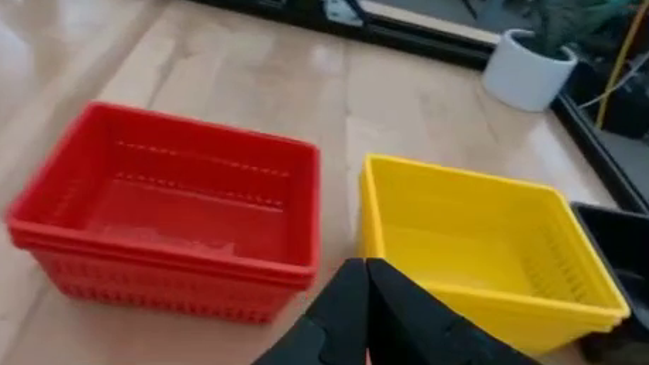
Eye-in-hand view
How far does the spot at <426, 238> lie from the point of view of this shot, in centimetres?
That's 34.7 cm.
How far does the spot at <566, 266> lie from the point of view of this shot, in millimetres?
Its depth is about 302 mm.
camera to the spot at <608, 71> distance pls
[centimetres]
287.2 cm.
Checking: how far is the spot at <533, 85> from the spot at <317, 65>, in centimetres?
Around 27.3 cm.
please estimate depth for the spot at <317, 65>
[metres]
0.566 m or so.
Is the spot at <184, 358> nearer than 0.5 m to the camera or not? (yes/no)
yes
